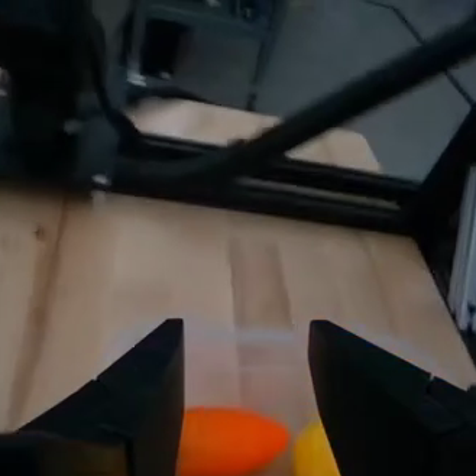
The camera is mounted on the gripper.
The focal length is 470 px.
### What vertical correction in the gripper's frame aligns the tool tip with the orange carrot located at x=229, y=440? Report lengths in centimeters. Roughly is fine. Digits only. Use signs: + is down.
11

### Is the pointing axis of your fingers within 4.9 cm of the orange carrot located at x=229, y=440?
no

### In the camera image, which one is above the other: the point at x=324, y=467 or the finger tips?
the finger tips

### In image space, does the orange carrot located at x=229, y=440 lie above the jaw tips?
no

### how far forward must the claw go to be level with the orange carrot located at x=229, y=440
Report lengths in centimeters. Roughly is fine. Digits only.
10

